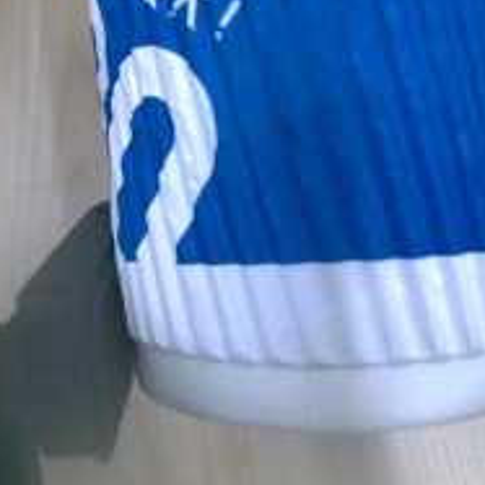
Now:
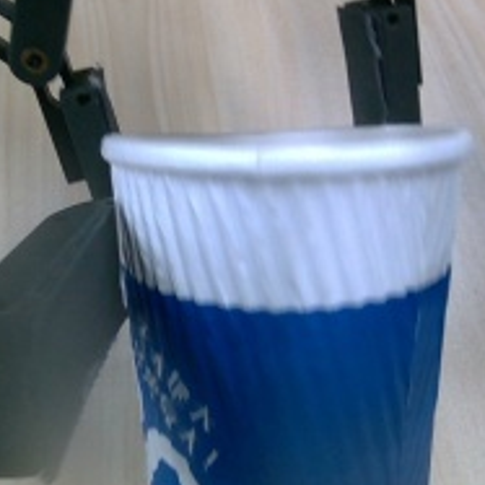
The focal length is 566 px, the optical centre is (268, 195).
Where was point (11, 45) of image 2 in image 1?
moved
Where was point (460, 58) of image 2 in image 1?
out of view
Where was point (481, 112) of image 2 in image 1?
out of view
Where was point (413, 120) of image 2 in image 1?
out of view
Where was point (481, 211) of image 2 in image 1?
hidden
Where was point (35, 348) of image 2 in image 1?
on the gripper
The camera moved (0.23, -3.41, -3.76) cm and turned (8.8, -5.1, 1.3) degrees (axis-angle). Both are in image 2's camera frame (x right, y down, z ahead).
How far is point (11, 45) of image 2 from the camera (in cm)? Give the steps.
Same point in image 1: it moved, so can't triangulate
Depth ~ 11.1 cm
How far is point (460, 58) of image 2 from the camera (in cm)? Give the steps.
Same point in image 1: out of view, so can't triangulate
Depth ~ 25.4 cm
